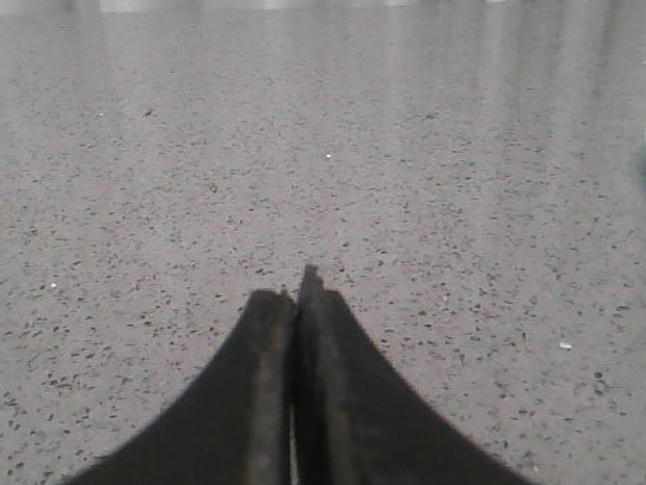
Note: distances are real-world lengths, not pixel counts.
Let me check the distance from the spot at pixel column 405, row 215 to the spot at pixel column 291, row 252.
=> About 2.4 inches, straight-line.
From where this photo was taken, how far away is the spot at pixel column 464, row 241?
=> I'd estimate 11.8 inches.
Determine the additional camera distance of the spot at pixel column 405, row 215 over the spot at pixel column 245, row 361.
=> Around 8.9 inches, I think.
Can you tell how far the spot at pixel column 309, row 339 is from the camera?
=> The camera is 4.2 inches from the spot at pixel column 309, row 339.
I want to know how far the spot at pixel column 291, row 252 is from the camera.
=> About 11.6 inches from the camera.
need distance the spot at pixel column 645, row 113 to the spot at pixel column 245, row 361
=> Roughly 16.2 inches.
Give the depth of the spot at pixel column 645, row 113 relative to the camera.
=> About 17.1 inches.
